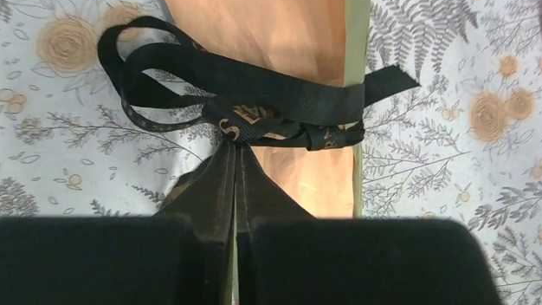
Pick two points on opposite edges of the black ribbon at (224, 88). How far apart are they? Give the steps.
Real size ≈ 17.9 cm
Edge pixels: (101, 63), (361, 117)
Apparent size = √((361 - 101)² + (117 - 63)²) = 266 px
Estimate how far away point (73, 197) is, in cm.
25.3
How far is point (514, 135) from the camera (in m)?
0.35
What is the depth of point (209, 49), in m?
0.25
